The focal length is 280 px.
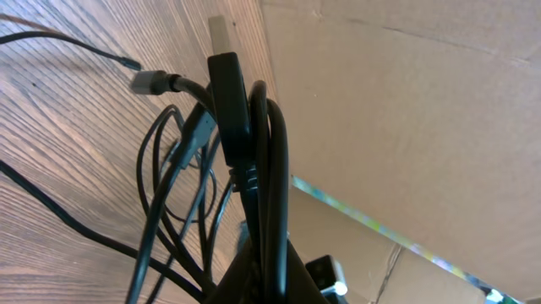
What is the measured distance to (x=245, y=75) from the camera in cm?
56.2

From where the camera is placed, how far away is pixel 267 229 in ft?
0.239

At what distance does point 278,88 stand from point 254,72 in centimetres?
11.3

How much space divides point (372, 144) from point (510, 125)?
26.0cm

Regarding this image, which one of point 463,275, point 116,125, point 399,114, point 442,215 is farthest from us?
point 463,275

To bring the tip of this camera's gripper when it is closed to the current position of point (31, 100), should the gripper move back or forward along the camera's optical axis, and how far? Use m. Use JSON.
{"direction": "forward", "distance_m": 0.187}

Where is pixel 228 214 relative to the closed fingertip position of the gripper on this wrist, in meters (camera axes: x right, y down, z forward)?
(-0.117, 0.136, 0.660)

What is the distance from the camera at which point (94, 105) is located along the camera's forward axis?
1.104 ft

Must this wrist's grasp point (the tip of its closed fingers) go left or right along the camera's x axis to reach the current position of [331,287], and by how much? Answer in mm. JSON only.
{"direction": "right", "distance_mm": 70}

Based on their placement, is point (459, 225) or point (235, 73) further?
point (459, 225)

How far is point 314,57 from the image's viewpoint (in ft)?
1.772

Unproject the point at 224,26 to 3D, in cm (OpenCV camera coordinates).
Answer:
(-7.9, -21.1, 45.9)

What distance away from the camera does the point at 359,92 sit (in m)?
0.540

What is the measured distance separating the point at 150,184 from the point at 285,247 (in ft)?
1.484

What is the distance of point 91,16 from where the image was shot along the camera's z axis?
295 mm

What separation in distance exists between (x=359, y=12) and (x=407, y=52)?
0.097 meters

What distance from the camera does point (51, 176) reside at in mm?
330

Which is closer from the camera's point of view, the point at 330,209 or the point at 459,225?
the point at 459,225

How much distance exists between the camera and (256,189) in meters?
0.088

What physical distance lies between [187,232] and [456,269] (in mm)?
826

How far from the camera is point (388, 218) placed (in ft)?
2.835

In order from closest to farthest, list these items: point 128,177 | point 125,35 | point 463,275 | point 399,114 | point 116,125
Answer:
point 125,35 < point 116,125 < point 128,177 < point 399,114 < point 463,275

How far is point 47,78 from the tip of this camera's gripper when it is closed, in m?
0.322

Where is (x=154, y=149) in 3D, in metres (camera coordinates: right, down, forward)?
(-0.188, -0.004, 0.440)

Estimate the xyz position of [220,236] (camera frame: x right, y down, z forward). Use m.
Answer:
(-0.144, 0.237, 0.771)

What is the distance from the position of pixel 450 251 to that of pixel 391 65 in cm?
62.7

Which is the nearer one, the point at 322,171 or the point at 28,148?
the point at 28,148
